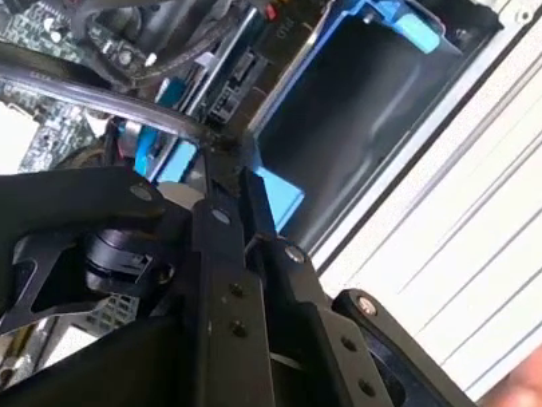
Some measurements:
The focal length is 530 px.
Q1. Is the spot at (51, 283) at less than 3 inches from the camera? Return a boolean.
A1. False

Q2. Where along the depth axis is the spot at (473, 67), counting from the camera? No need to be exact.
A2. 7 inches.

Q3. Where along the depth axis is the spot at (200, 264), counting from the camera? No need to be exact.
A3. 4 inches.

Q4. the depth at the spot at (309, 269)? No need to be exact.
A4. 5 inches.

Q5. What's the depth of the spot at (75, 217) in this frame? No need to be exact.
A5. 4 inches.

